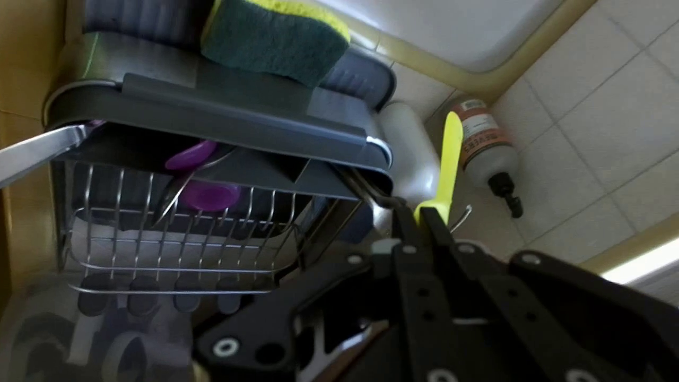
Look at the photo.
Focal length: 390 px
Out of the sponge seen at 276,40 and the point at 488,275, which one is the farther away? Answer in JSON.
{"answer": "sponge seen at 276,40"}

Could you work out the distance between the point at 240,237 and the sponge seen at 276,40, in m? Answer in JSON.
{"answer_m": 0.364}

How much distance separates the camera from the point at 263,132, in m? Answer in JSON.
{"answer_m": 0.336}

From where the camera sits, does the point at 268,38 lie nearer than the point at 183,340? Answer in JSON.
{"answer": true}

How far does the camera sit from the point at 240,237, in m? Answer in JSON.
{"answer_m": 0.621}

Is the point at 426,183 further away from the camera than the point at 260,321? Answer in JSON.
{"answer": true}

In the actual world, the point at 263,132 is how far from the point at 268,38, in m? Answer in JSON.
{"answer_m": 0.082}

Using depth, how far is the point at 183,340 from the point at 488,275, in m? Answer in JSON.
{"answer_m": 0.684}

